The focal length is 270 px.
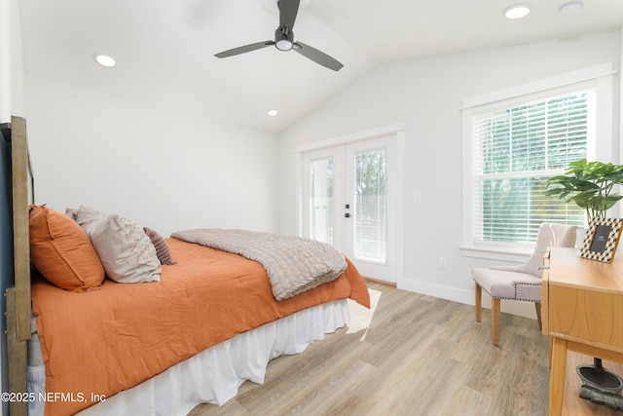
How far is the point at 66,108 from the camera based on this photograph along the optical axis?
9.43ft

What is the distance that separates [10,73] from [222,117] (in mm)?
2738

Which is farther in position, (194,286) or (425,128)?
(425,128)

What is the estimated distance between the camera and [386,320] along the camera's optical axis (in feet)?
7.96

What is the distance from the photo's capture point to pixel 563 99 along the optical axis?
2316 mm

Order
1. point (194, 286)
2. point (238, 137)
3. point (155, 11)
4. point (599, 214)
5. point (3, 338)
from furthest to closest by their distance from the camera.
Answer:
1. point (238, 137)
2. point (155, 11)
3. point (599, 214)
4. point (194, 286)
5. point (3, 338)

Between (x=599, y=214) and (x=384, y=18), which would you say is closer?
(x=599, y=214)

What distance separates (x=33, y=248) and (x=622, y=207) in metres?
3.51

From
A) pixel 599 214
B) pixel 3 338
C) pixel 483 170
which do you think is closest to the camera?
pixel 3 338

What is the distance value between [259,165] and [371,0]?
2.96 meters

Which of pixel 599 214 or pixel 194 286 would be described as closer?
pixel 194 286

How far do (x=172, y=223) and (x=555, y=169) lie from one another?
4.22 m

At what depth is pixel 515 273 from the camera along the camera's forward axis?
2.18 meters

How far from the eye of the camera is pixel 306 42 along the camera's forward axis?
2893 mm

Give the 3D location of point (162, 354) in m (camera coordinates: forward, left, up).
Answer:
(1.21, 0.67, -0.65)

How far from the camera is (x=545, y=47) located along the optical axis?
7.71ft

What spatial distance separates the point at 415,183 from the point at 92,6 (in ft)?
11.2

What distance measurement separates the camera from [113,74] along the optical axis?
2869 millimetres

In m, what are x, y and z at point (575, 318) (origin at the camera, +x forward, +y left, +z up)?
(0.88, -0.86, -0.36)

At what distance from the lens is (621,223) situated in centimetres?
119

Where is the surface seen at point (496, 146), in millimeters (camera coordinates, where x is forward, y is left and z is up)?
(2672, -1828, 604)

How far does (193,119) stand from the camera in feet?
12.5

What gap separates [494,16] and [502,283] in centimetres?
203
